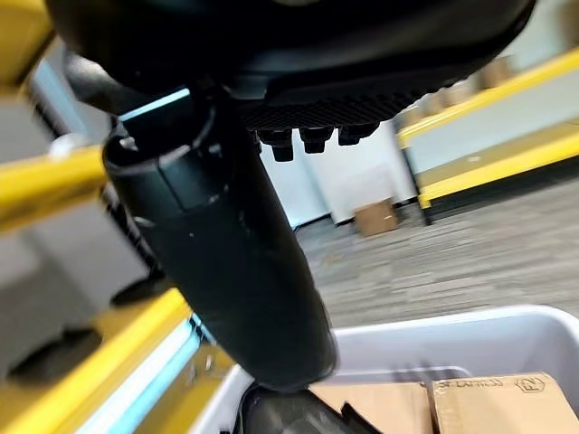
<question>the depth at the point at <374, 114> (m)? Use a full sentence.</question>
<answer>The point at <374, 114> is at a depth of 0.070 meters.</answer>
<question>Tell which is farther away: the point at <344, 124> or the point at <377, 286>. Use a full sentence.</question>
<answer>Measured from the camera, the farther of the point at <344, 124> and the point at <377, 286> is the point at <377, 286>.</answer>
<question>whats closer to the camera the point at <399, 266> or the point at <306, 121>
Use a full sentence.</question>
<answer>In the comparison between the point at <399, 266> and the point at <306, 121>, the closer to the camera is the point at <306, 121>.</answer>
